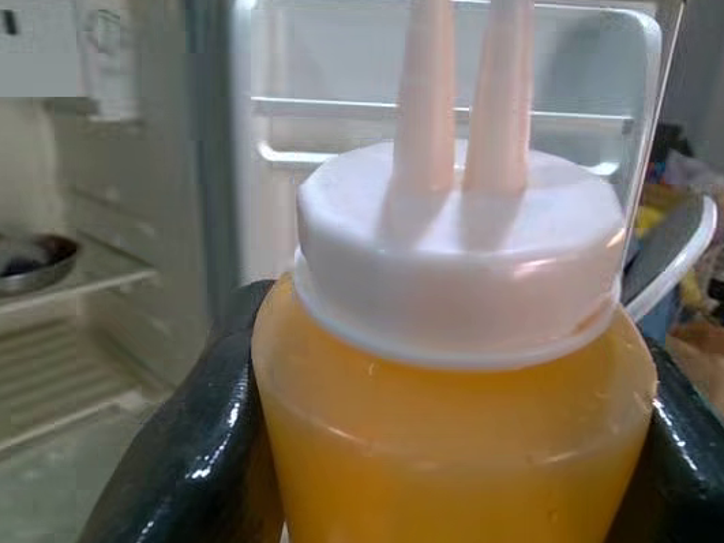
Q: point (258, 0) or point (261, 366) nearer to camera
Answer in JSON.
A: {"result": "point (261, 366)"}
Q: point (582, 38) or point (321, 409) nearer to camera
Answer in JSON.
A: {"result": "point (321, 409)"}
Q: point (634, 456) or point (8, 468) nearer to camera
Answer in JSON.
A: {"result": "point (634, 456)"}
Q: Quick check: how far is point (261, 366) from point (258, 0) in m? Answer in JSON.
A: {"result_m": 0.450}
